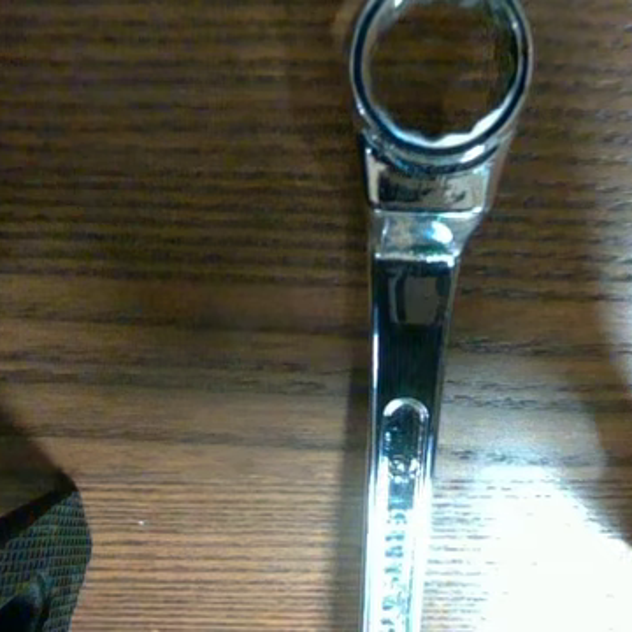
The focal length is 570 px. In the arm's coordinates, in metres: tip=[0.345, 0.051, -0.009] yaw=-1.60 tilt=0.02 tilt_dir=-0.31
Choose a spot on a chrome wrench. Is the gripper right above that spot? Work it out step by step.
Chrome wrench: pixel (409, 404)
Spot straight below the gripper: (360, 523)
Gap right in the image ≈ 0.007 m
Gap up in the image ≈ 0.025 m
Image right, in the arm's axes = (cos(yaw), sin(yaw)) = (cos(-1.60), sin(-1.60)) = (-0.029, -1.000)
Image up, in the arm's axes = (-sin(yaw), cos(yaw)) = (1.000, -0.029)
Move = gap right × image right + gap up × image up = 0.007 × (-0.029, -1.000) + 0.025 × (1.000, -0.029) = (0.025, -0.008) m
Target = tip + move = (0.345, 0.051) + (0.025, -0.008) = (0.370, 0.043) m
Length of the move = √(0.025² + (-0.008)²) = 0.026 m
Lined up (within 0.02 m)? 0.026 ≥ 0.02, so no
